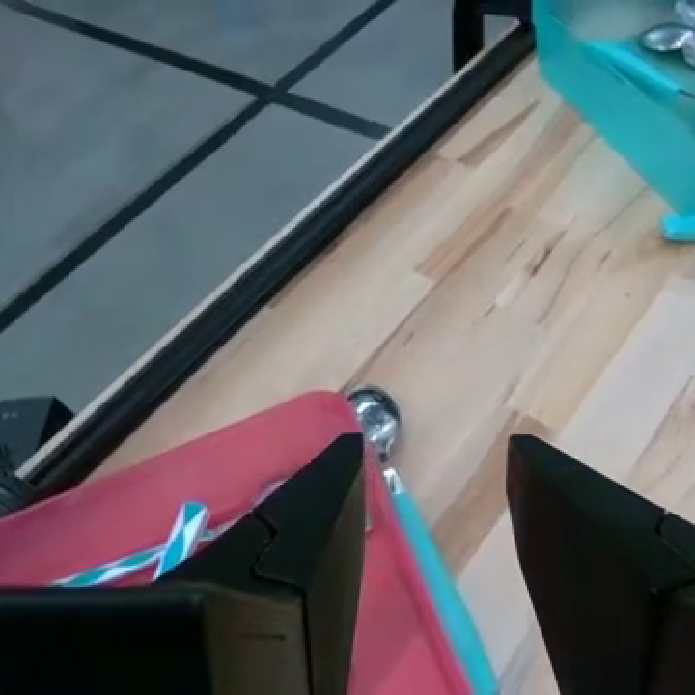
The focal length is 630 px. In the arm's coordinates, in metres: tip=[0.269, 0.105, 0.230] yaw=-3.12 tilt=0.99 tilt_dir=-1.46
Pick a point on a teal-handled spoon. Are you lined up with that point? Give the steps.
Teal-handled spoon: at (402, 504)
Spot straight below the gripper: (470, 686)
Error right in the picture ~ -0.030 m
Error up in the picture ~ 0.091 m
Picture right, in the arm's axes = (cos(yaw), sin(yaw)) = (cos(-3.12), sin(-3.12)) = (-1.000, -0.022)
Picture up, in the arm's axes = (-sin(yaw), cos(yaw)) = (0.022, -1.000)
Move = error right * picture right + error up * picture up = -0.030 * (-1.000, -0.022) + 0.091 * (0.022, -1.000) = (0.032, -0.090) m
New position = tip + move = (0.269, 0.105) + (0.032, -0.090) = (0.301, 0.015) m
Length of the move = sqrt(0.032**2 + (-0.090)**2) = 0.096 m
Lined up (within 0.02 m)? 0.096 >= 0.02, so no
